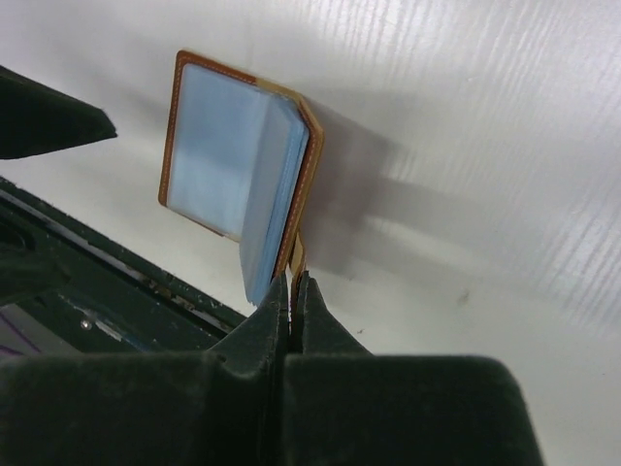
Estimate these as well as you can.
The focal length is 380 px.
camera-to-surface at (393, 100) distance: 7 in
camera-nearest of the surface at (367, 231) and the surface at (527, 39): the surface at (527, 39)
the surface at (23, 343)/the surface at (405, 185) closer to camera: the surface at (405, 185)
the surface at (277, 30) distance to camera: 8 in
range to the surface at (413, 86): 7 in
